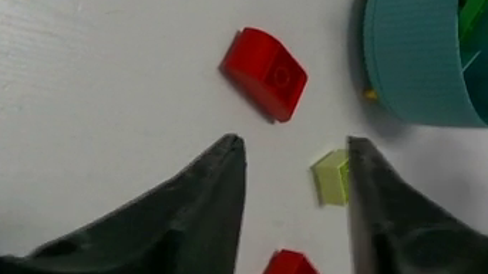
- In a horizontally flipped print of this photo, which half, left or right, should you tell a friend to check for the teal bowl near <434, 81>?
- left
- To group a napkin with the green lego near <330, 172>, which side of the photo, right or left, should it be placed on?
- right
